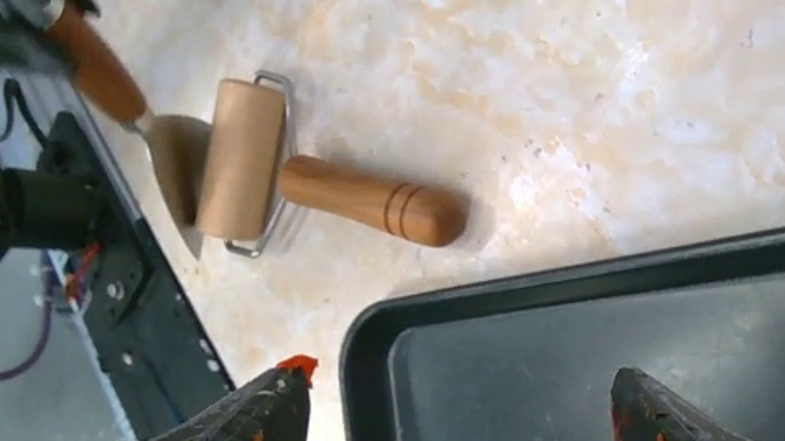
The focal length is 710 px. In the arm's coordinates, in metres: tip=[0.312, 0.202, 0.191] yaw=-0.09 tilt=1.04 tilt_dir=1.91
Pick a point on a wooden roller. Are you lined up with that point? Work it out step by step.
Wooden roller: at (320, 190)
Going straight down, the gripper lands at: (707, 348)
Offset right in the picture ≈ -0.199 m
Offset up in the picture ≈ 0.079 m
Picture right, in the arm's axes = (cos(yaw), sin(yaw)) = (cos(-0.09), sin(-0.09)) = (0.996, -0.090)
Picture up, in the arm's axes = (-sin(yaw), cos(yaw)) = (0.090, 0.996)
Move = offset right × picture right + offset up × picture up = -0.199 × (0.996, -0.090) + 0.079 × (0.090, 0.996) = (-0.191, 0.097) m
New position = tip + move = (0.312, 0.202) + (-0.191, 0.097) = (0.121, 0.299) m
Distance to move = √((-0.191)² + 0.097²) = 0.214 m
Lined up (within 0.02 m)? 0.214 ≥ 0.02, so no
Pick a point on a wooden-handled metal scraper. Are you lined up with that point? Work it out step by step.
Wooden-handled metal scraper: at (114, 83)
Going straight down, the gripper lands at: (707, 348)
Offset right in the picture ≈ -0.237 m
Offset up in the picture ≈ 0.120 m
Picture right, in the arm's axes = (cos(yaw), sin(yaw)) = (cos(-0.09), sin(-0.09)) = (0.996, -0.090)
Picture up, in the arm's axes = (-sin(yaw), cos(yaw)) = (0.090, 0.996)
Move = offset right × picture right + offset up × picture up = -0.237 × (0.996, -0.090) + 0.120 × (0.090, 0.996) = (-0.225, 0.141) m
New position = tip + move = (0.312, 0.202) + (-0.225, 0.141) = (0.087, 0.343) m
Distance to move = √((-0.225)² + 0.141²) = 0.266 m
Lined up (within 0.02 m)? 0.266 ≥ 0.02, so no
